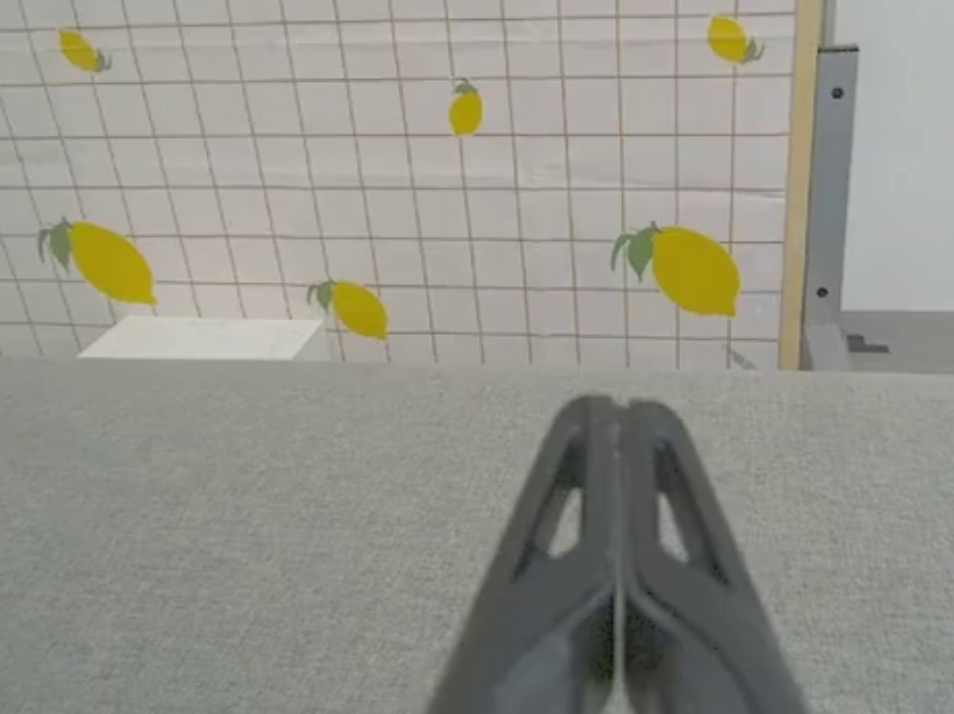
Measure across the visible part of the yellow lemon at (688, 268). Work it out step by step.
Real size ≈ 11.5 cm
Edges: (632, 233), (735, 298)
Size in the image = √((735 - 632)² + (298 - 233)²) = 122 px
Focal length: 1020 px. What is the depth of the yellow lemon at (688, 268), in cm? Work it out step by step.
Depth = focal length × real size / size in the image = 1020 × 11.5 / 122 = 96.1 cm
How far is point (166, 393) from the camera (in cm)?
46.3
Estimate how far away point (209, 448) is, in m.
0.409
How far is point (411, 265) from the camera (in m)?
1.001
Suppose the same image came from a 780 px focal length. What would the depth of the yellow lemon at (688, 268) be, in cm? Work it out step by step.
Depth = focal length × real size / size in the image = 780 × 11.5 / 122 = 73.5 cm
